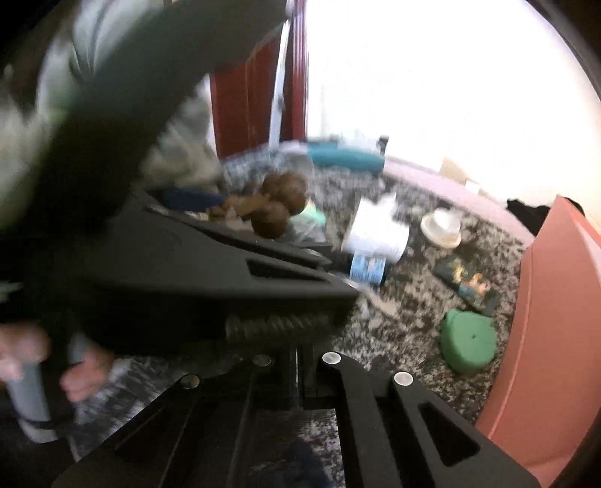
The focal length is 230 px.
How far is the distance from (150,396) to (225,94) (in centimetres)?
165.9

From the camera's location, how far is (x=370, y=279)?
0.184m

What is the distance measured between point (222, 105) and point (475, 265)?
65.51 inches

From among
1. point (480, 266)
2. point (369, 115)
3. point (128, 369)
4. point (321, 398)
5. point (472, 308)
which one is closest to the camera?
point (321, 398)

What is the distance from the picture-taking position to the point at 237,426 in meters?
0.048

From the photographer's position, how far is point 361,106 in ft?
2.075

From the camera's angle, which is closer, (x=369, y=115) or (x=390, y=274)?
(x=390, y=274)

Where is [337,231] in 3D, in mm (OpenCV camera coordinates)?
(44, -26, 241)

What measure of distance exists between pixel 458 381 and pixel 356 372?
0.356 feet

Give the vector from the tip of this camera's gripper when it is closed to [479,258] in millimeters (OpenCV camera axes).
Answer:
(200, -33, 64)

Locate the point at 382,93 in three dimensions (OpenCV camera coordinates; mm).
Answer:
(270, -504, 550)

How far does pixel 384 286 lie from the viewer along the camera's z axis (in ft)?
0.589

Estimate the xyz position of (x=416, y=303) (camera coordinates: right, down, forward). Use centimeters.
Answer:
(9.5, 3.8, 16.3)

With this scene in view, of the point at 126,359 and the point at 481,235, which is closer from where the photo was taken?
the point at 126,359

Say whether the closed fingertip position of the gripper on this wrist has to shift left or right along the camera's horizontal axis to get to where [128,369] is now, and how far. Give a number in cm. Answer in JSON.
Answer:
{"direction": "left", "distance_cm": 11.6}

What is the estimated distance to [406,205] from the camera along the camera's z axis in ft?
0.921

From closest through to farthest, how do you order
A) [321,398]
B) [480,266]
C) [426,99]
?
[321,398] < [480,266] < [426,99]

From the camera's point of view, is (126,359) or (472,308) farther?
(472,308)

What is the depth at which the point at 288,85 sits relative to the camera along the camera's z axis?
74.3 centimetres

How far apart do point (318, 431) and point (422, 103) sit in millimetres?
736

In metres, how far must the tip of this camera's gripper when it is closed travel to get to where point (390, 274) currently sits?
0.103

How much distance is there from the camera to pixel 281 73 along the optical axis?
67.5 cm

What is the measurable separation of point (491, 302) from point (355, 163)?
1.080 feet

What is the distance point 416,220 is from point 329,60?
0.768 metres

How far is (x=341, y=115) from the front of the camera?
2.345 feet

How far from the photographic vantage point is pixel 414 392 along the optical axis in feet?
0.188

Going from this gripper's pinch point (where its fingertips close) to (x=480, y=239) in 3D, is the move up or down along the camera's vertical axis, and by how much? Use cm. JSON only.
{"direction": "up", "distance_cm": 5.6}
